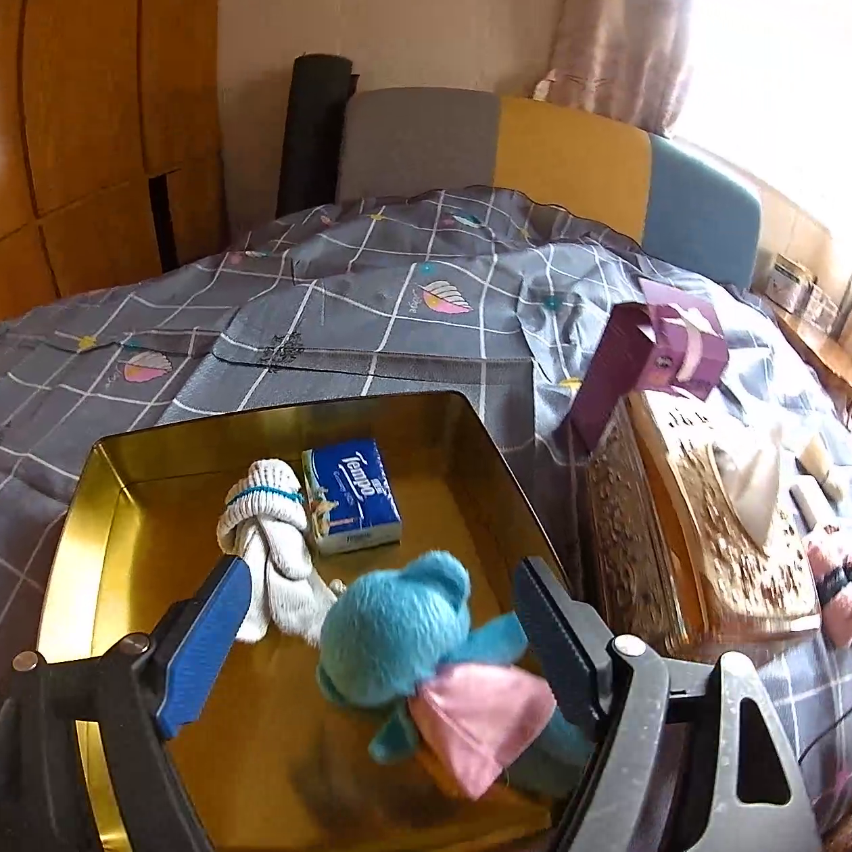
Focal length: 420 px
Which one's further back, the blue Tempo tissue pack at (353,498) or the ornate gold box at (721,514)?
It would be the blue Tempo tissue pack.

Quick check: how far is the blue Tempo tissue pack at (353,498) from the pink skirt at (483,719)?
Straight line: 15.1 cm.

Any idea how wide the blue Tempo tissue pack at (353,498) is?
4.9 cm

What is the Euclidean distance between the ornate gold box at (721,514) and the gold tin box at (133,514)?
It comes to 37.4 cm.

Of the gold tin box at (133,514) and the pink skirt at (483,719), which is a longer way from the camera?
I think the gold tin box.

